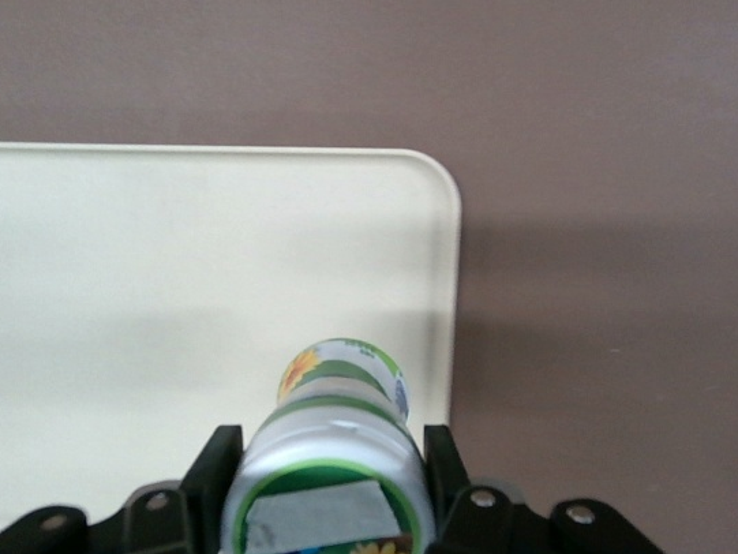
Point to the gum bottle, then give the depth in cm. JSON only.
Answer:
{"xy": [326, 494], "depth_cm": 12.3}

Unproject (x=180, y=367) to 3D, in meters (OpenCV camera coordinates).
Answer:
(-0.119, 0.057, 0.333)

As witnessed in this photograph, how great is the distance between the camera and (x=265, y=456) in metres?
0.125

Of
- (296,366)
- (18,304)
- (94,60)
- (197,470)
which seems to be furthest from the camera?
(18,304)

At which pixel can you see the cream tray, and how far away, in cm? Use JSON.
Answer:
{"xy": [130, 276], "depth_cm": 31.8}

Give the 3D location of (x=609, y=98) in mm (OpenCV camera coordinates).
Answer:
(136, -101, 294)

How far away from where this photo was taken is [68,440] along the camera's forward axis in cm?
34.5

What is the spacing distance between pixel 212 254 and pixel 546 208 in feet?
0.659

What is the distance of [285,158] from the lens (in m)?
0.301

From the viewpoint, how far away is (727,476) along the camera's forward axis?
1.161 ft

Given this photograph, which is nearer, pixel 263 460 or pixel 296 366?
pixel 263 460

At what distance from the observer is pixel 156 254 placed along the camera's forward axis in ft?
1.033

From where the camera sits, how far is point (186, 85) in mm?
293

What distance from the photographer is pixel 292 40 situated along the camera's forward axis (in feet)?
0.942

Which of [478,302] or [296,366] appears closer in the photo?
[296,366]

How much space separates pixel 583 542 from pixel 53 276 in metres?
0.326

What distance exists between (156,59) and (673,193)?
30.8 cm

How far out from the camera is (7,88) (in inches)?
11.56

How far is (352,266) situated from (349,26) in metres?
0.136
